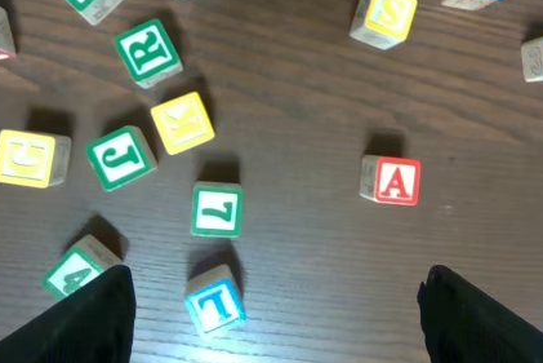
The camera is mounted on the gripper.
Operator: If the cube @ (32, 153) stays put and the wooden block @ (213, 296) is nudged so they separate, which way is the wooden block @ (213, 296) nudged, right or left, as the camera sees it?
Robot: right
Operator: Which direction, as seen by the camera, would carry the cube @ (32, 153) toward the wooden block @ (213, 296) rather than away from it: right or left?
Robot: right
